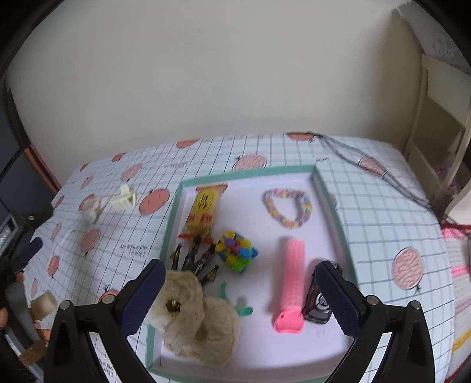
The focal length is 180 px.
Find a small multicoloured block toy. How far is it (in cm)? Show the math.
Location: (234, 249)
Endpoints: (221, 238), (250, 262)
Apparent size = √((250 − 221)² + (262 − 238)²) = 38 px
Real size ≈ 4.4 cm
Depth = focal length × real size ÷ apparent size = 180 × 4.4 ÷ 38 = 20.8 cm
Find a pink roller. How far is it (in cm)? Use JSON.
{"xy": [290, 322], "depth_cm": 14.2}
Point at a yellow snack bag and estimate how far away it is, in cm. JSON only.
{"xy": [200, 220], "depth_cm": 24.2}
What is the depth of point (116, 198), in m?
0.323
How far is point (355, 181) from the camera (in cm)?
27.3
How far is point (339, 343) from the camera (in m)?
0.133
